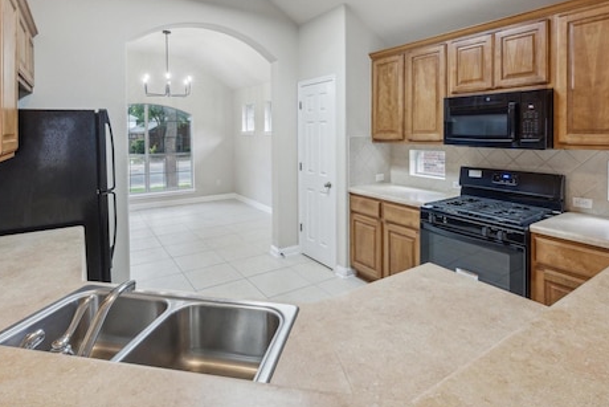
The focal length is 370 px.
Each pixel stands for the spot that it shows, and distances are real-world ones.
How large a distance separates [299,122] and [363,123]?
33.6 inches

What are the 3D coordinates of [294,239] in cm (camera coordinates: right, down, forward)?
(-13, 43, 456)

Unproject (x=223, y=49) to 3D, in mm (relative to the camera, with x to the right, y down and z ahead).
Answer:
(-1445, -2729, 6301)

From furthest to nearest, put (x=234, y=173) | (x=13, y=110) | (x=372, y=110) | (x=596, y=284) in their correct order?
(x=234, y=173) > (x=372, y=110) > (x=13, y=110) > (x=596, y=284)

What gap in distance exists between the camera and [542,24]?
2.48m

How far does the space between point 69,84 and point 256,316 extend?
113 inches

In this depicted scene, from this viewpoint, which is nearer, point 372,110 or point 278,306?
point 278,306

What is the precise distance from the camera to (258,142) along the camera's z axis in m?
7.32

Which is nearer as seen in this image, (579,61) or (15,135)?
(15,135)

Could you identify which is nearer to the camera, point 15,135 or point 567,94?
point 15,135

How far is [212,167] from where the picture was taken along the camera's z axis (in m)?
8.26

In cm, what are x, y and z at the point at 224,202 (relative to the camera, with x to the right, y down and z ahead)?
(-179, -5, 819)

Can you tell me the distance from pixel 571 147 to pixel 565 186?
0.42 m

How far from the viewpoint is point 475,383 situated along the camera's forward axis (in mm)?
681

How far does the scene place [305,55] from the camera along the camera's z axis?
417 centimetres

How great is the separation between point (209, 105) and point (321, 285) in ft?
18.8

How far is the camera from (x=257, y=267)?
13.9 ft

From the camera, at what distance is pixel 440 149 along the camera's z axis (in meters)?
3.69

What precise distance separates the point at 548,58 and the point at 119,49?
3422mm

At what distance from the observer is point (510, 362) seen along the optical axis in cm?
76

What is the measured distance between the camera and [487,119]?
282 cm

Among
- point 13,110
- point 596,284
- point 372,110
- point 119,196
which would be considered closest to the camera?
point 596,284

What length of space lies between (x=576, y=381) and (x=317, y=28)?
13.0 feet
